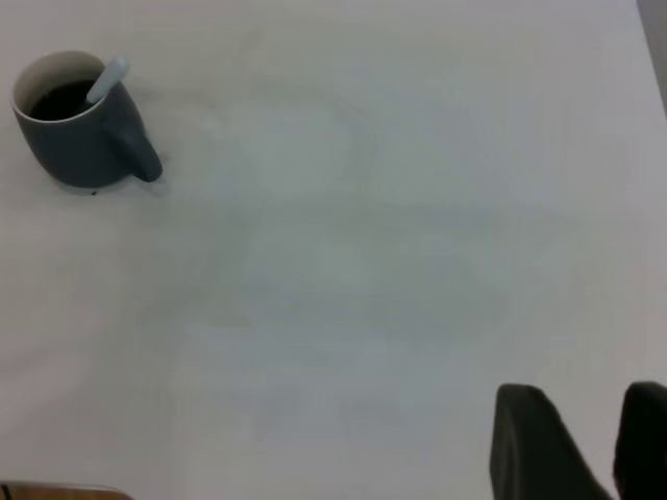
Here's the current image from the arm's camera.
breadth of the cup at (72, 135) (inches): 3.5
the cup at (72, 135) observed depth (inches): 19.6
